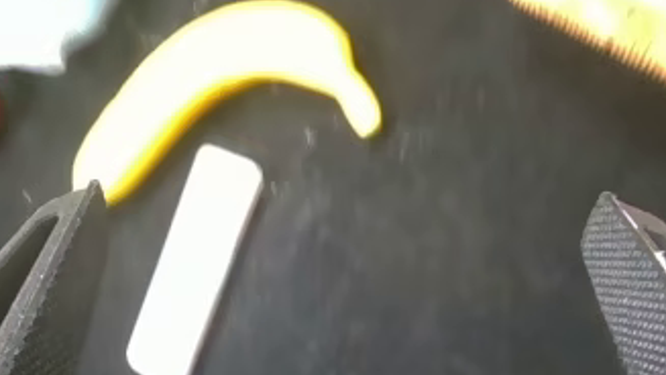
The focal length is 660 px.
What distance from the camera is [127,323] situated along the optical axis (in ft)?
1.213

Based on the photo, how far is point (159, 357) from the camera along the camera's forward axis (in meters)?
0.346

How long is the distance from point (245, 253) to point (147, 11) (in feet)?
0.548

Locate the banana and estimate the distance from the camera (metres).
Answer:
(210,76), 0.344 metres

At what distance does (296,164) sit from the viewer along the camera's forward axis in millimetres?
343

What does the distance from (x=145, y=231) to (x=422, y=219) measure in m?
0.164

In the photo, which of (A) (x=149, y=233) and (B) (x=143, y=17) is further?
(B) (x=143, y=17)

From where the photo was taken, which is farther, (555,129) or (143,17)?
(143,17)

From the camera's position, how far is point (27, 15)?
1.181 ft

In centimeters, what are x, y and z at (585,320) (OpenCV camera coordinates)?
(10.3, 5.5, 27.2)

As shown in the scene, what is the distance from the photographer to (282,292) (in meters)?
0.333

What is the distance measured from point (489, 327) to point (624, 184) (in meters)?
0.080

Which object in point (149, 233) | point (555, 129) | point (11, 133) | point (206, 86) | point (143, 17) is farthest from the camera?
point (11, 133)

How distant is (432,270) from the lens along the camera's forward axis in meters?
0.303

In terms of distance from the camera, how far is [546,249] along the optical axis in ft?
0.934

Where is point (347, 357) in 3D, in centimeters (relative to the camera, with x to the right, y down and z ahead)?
(0.7, 8.1, 31.2)

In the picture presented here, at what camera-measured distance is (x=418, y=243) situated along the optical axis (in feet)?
1.012

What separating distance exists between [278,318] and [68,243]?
23.6 centimetres
